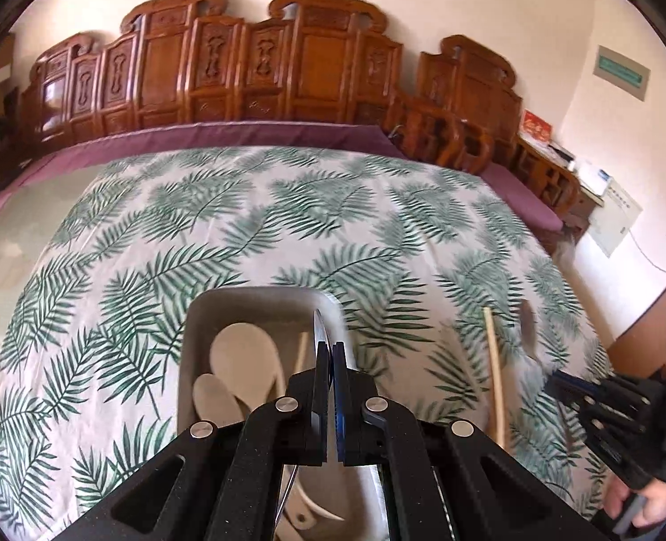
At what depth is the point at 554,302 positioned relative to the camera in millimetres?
359

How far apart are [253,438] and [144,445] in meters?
0.18

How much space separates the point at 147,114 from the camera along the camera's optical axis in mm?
848

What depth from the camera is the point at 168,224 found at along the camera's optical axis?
32.1 centimetres

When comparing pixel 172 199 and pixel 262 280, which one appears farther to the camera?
pixel 172 199

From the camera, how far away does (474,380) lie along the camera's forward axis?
0.24 m

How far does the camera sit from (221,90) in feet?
2.92

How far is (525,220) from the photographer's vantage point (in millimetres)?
851

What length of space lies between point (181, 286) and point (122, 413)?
0.15m

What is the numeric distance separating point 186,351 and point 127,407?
0.302ft

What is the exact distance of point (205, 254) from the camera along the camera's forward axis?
29.7 centimetres

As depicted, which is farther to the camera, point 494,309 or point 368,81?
point 368,81

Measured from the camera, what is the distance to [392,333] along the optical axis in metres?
0.27

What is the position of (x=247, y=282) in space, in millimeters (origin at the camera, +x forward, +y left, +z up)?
(279, 90, -12)

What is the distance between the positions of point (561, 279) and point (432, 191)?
330 millimetres

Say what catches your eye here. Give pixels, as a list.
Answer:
- thin metal utensil [319, 331]

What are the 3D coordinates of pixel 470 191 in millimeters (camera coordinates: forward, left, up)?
(572, -326, 190)

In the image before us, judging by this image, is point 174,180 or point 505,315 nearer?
point 505,315
